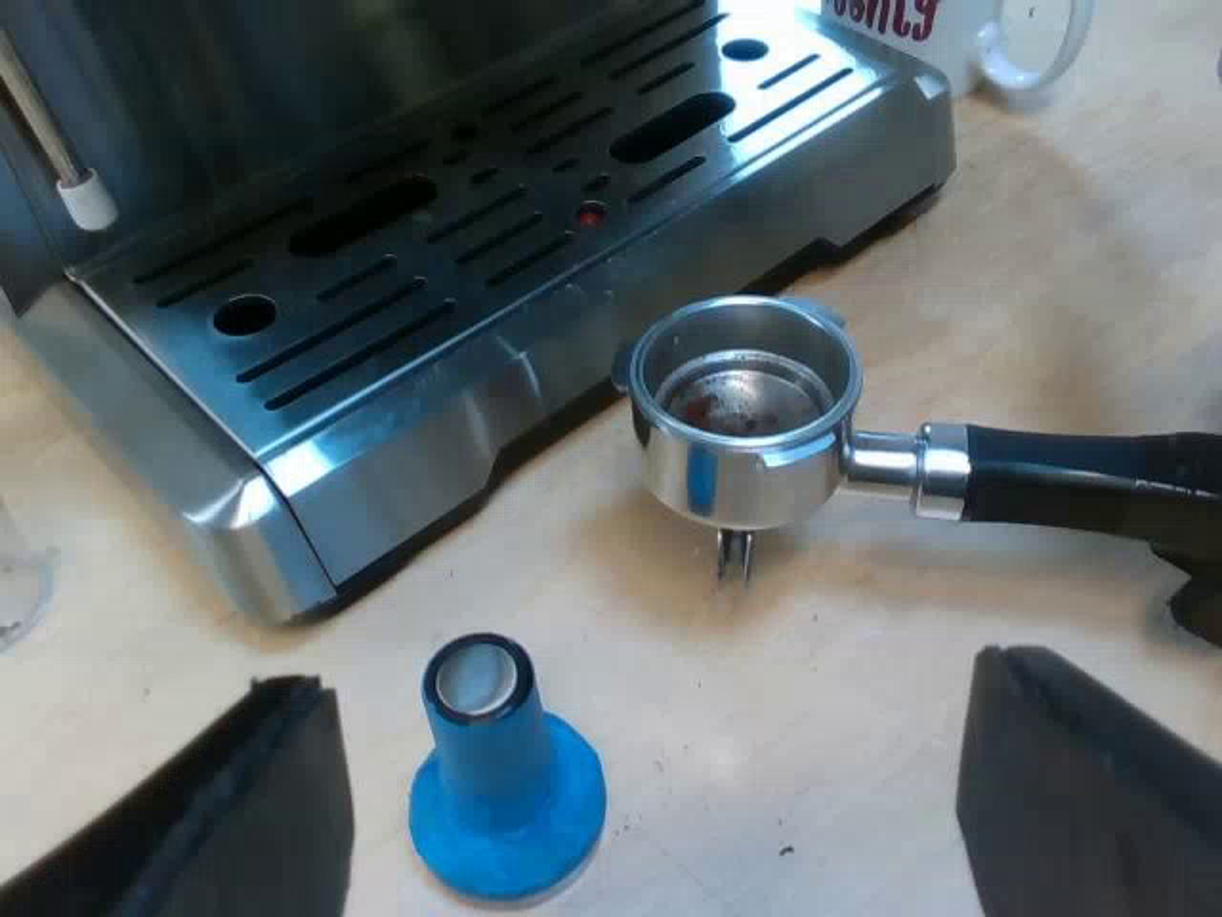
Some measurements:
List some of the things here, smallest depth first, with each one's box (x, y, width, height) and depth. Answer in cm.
blue coffee tamper: [409, 634, 196, 266]; 27.4 cm
clear plastic cup: [0, 501, 57, 150]; 35.1 cm
silver espresso machine: [0, 0, 955, 623]; 37.0 cm

